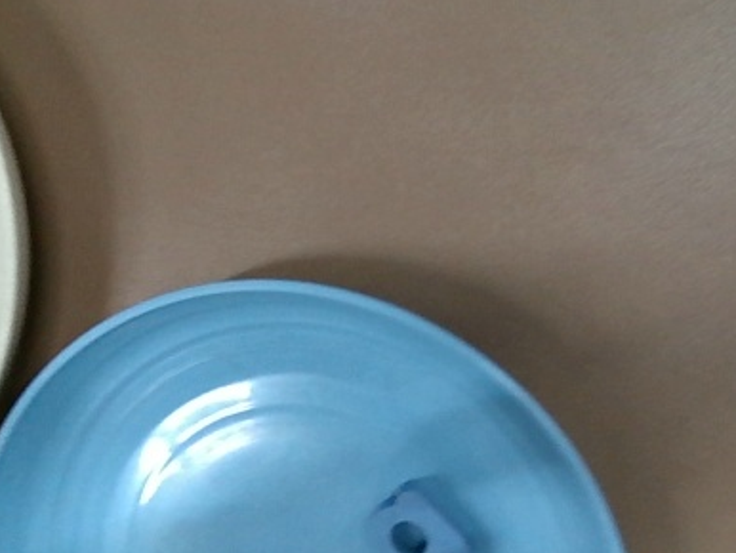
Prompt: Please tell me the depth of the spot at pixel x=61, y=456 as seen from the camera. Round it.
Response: Somewhere near 0.23 meters.

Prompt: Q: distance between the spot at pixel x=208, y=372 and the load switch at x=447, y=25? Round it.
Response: I'd need a view that shows the load switch, and this one doesn't.

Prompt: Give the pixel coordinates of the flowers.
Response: I don't see the flowers anywhere in the frame.

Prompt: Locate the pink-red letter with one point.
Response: I can't see the pink-red letter here.

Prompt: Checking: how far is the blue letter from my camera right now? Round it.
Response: The blue letter sits about 0.21 meters away.

